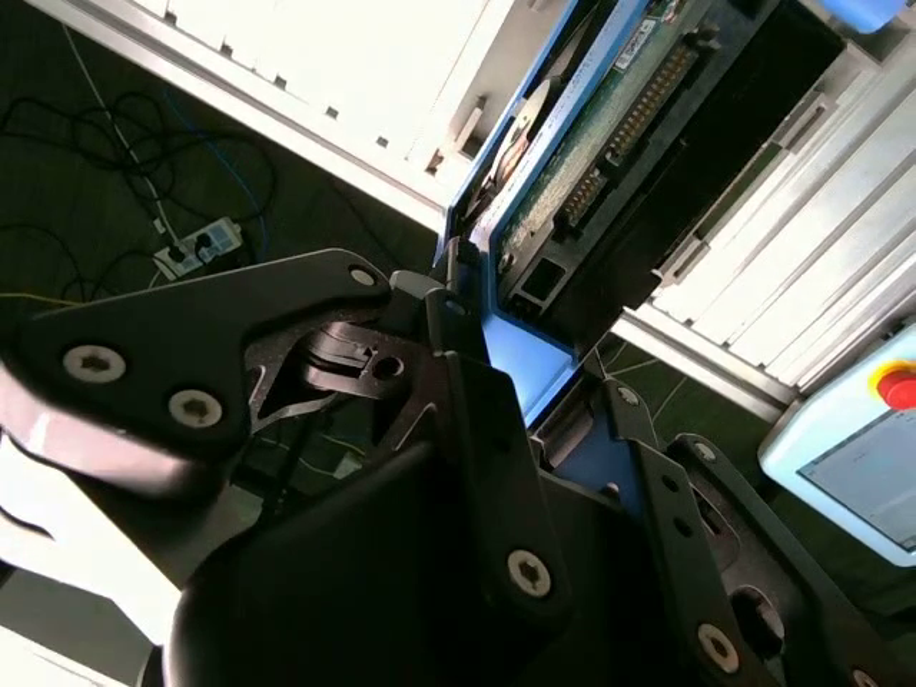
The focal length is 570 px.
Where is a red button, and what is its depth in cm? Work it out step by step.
Pixel: (898, 385)
Endpoints: (895, 371), (895, 408)
Size in the image = 408 - 371 = 37 px
True size: about 2.8 cm
Distance from the camera = focal length * true size / size in the image = 570 * 2.8 / 37 = 43.1 cm
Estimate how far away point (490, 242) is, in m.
0.157
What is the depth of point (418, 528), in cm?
7.3
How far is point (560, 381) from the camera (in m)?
0.136
